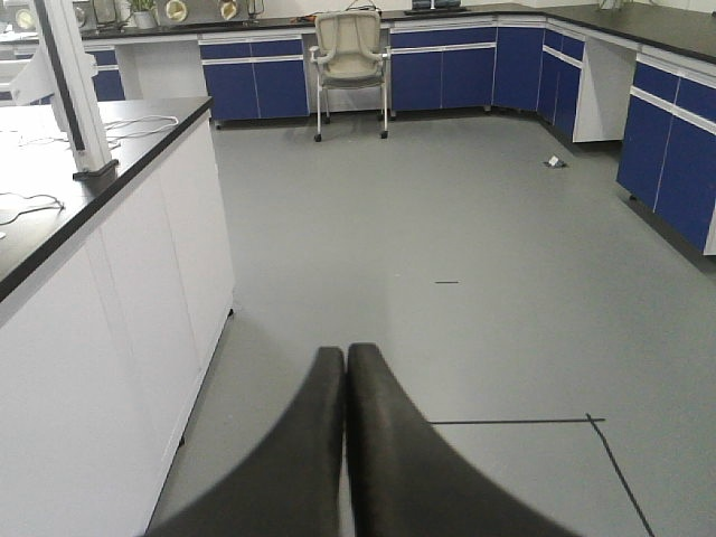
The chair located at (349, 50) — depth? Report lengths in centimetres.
Somewhere near 380.2 cm.
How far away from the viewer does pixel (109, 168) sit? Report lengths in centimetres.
Maybe 117.6 cm.
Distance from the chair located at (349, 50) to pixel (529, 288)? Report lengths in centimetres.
approx 236.2 cm
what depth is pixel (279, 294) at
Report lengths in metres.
About 2.173 m.
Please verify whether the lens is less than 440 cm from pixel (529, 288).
yes
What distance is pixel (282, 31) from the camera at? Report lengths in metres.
Roughly 4.158 m from the viewpoint.
